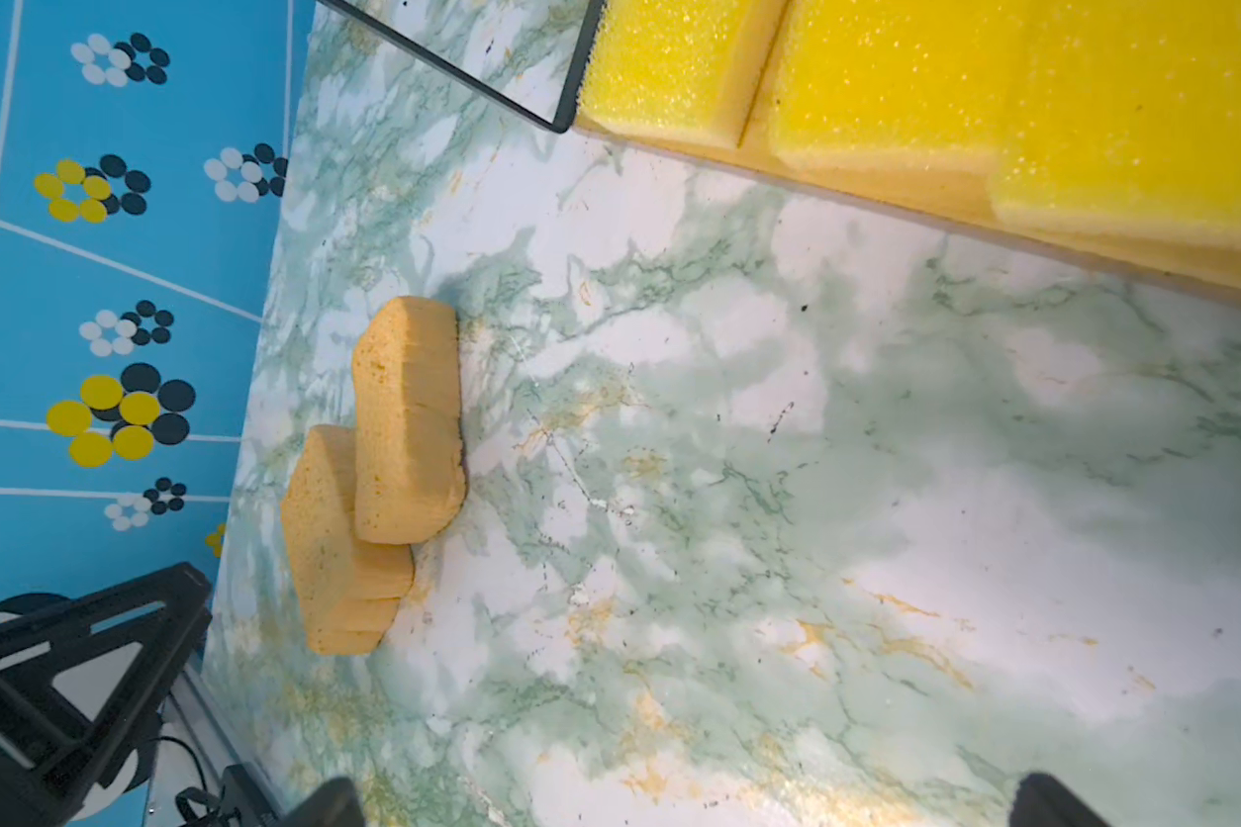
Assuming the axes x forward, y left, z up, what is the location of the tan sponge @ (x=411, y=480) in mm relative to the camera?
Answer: (311, 129, -21)
